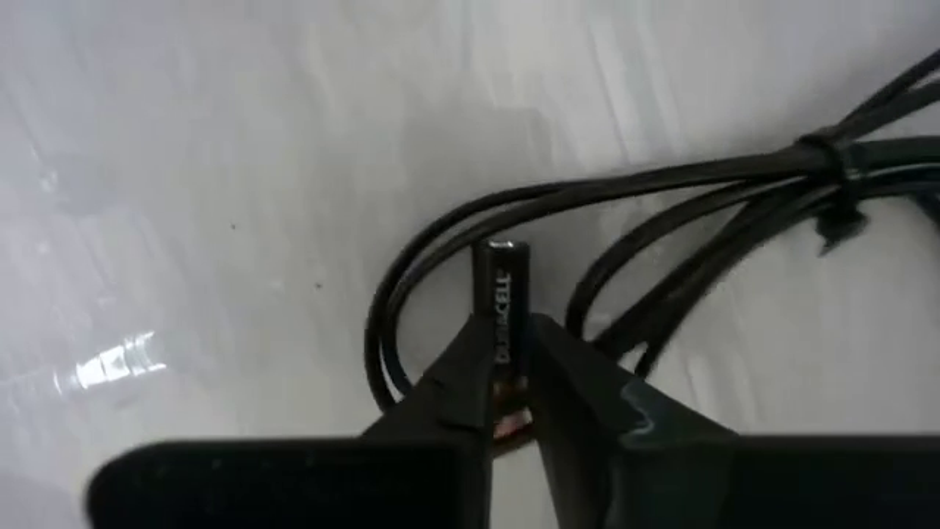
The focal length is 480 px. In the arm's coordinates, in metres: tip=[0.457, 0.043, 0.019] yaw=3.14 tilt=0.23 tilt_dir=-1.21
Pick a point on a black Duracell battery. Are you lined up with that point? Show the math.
Black Duracell battery: pixel (500, 287)
Going straight down, the gripper lands at: (515, 319)
Gap right in the picture ≈ -0.004 m
Gap up in the picture ≈ 0.012 m
Picture right, in the arm's axes = (cos(yaw), sin(yaw)) = (cos(3.14), sin(3.14)) = (-1.000, 0.002)
Picture up, in the arm's axes = (-sin(yaw), cos(yaw)) = (-0.002, -1.000)
Move = gap right × picture right + gap up × picture up = -0.004 × (-1.000, 0.002) + 0.012 × (-0.002, -1.000) = (0.004, -0.012) m
Goal = tip + move = (0.457, 0.043) + (0.004, -0.012) = (0.461, 0.031) m
Length of the move = √(0.004² + (-0.012)²) = 0.013 m
Lined up (within 0.02 m)? 0.013 < 0.02, so yes
